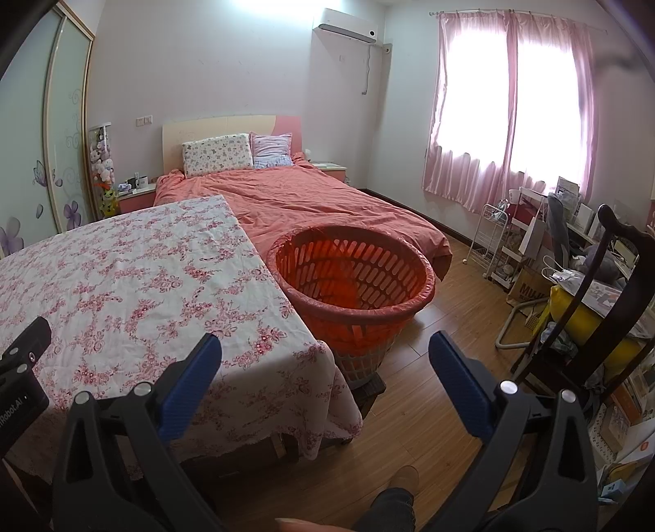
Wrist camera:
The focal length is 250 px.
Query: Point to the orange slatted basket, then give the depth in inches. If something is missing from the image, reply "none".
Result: (356,282), 22.9 inches
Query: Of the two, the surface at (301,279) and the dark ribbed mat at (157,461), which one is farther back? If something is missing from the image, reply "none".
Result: none
